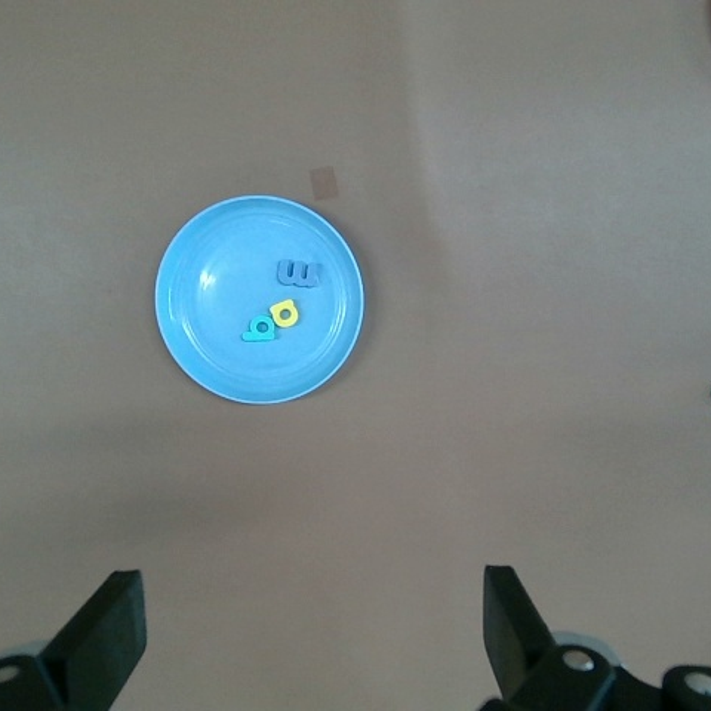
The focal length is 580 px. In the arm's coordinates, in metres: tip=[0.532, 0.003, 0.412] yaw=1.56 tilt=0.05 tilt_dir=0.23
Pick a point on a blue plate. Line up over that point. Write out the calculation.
Blue plate: pixel (224, 282)
Spot straight below the gripper: (337, 372)
Offset right in the image ≈ -0.109 m
Offset up in the image ≈ 0.089 m
Image right, in the arm's axes = (cos(yaw), sin(yaw)) = (cos(1.56), sin(1.56)) = (0.011, 1.000)
Image up, in the arm's axes = (-sin(yaw), cos(yaw)) = (-1.000, 0.011)
Move = offset right * image right + offset up * image up = -0.109 * (0.011, 1.000) + 0.089 * (-1.000, 0.011) = (-0.090, -0.108) m
Goal = tip + move = (0.532, 0.003) + (-0.090, -0.108) = (0.442, -0.105) m
Length of the move = sqrt((-0.090)^2 + (-0.108)^2) = 0.141 m
Lined up before the move (within 0.02 m)? 0.141 >= 0.02, so no
